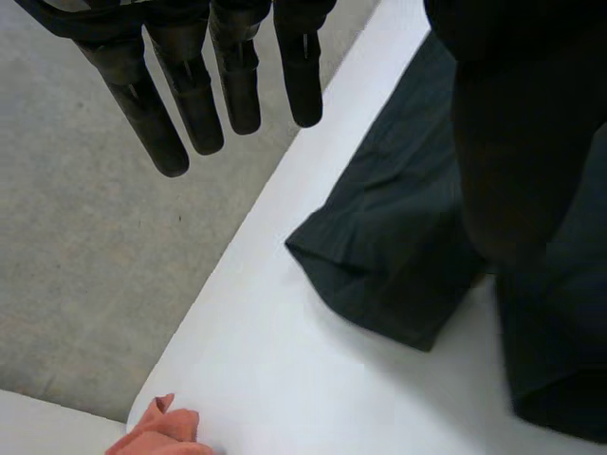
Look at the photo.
pixel (164, 430) further than 67 centimeters from cam
Nope
Determine whether pixel (347, 154) is positioned farther from the camera than pixel (407, 393).
Yep
How far is pixel (164, 430) from pixel (61, 274)? Report lengths in cm.
Best guess: 32.6 centimeters.
